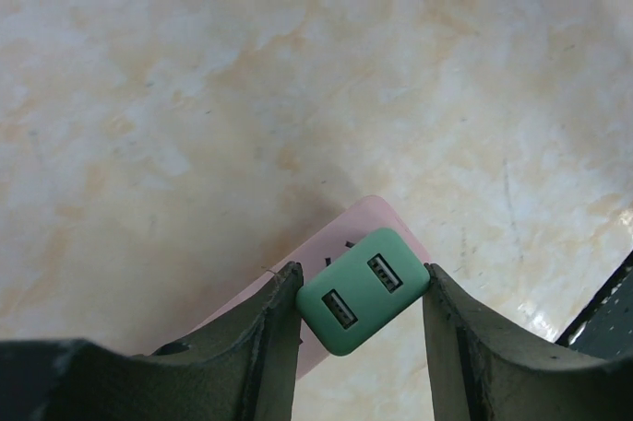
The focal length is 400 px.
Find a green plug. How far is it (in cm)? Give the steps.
Position in the image: (375, 280)
Edges: (313, 330), (412, 251)
Apparent size = √((412 - 313)² + (330 - 251)²) = 127 px
True size ≈ 4.0 cm
Depth = focal length × true size / apparent size = 400 × 4.0 / 127 = 12.6 cm
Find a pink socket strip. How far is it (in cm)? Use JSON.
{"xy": [369, 216], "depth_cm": 17.6}
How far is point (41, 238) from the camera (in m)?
0.178
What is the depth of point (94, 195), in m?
0.183
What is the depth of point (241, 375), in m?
0.067
